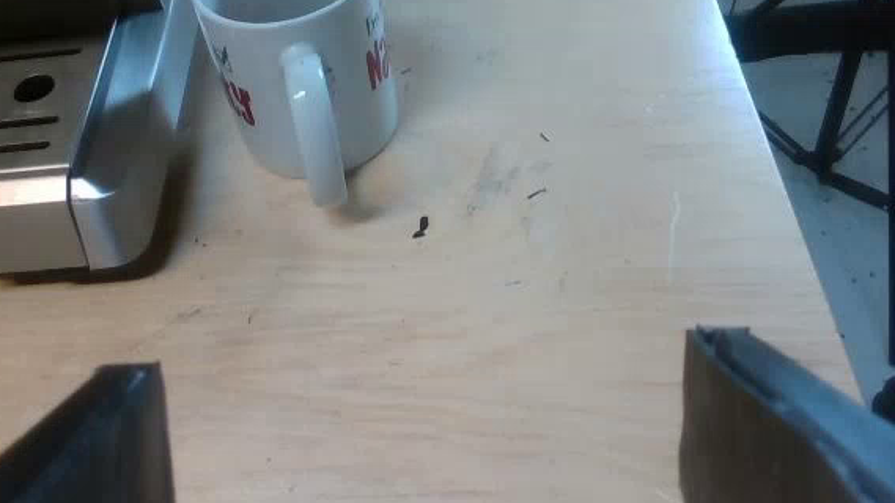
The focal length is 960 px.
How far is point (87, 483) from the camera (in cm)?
9.1
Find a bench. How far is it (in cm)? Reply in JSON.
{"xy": [516, 321], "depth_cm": 39.9}
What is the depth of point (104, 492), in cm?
9.4
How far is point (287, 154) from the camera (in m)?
0.45
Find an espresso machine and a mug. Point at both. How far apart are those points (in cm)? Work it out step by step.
Espresso machine: pixel (125, 165), depth ≈ 41.4 cm
Mug: pixel (290, 36), depth ≈ 40.0 cm
Difference across the image ≈ 9.0 cm
Depth difference = 41.4 - 40.0 = 1.4 cm
Total distance = √(difference across the image² + depth difference²) = √(9.0² + 1.4²) = 9.1 cm
